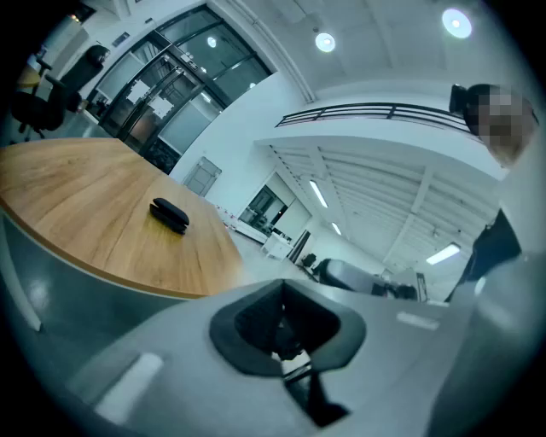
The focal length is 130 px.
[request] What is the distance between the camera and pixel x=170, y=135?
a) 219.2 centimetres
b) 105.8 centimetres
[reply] a
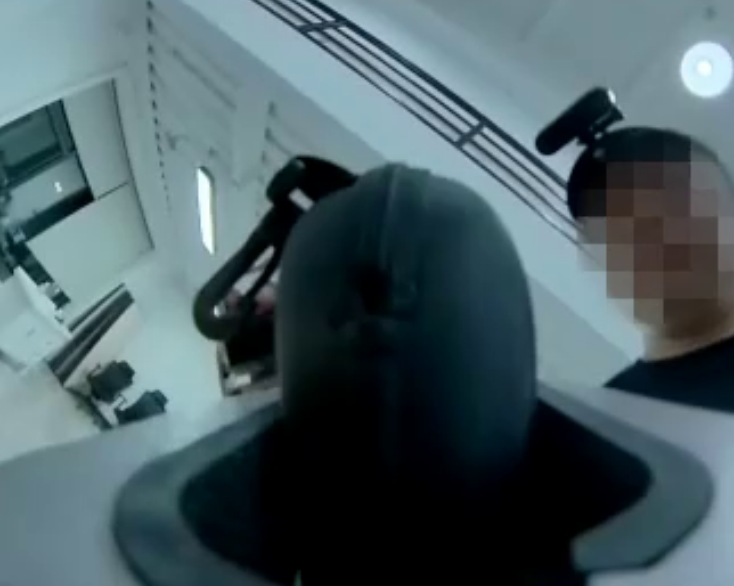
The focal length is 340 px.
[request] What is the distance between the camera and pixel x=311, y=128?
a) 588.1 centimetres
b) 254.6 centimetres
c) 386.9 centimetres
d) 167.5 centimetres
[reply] d
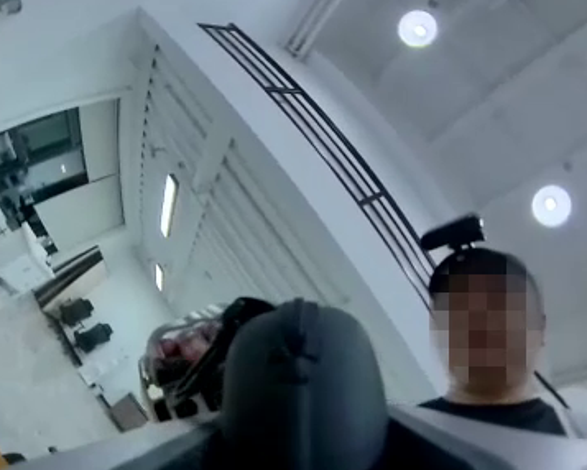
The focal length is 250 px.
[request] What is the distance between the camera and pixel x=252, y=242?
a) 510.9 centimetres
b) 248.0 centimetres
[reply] b
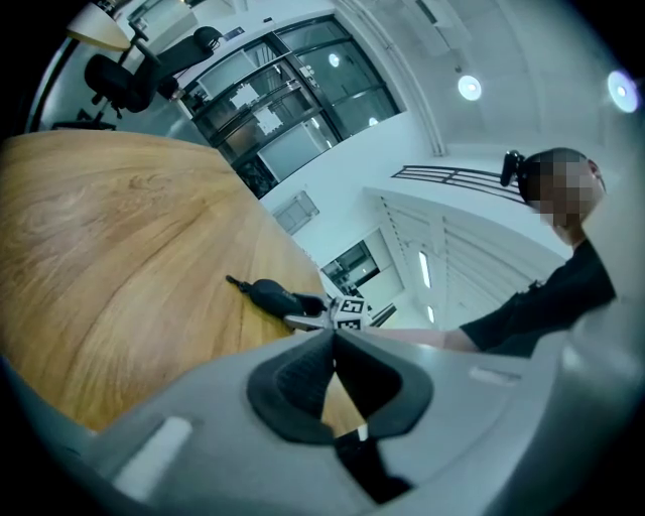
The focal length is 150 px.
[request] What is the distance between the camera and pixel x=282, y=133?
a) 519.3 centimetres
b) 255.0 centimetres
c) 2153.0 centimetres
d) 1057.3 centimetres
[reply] b
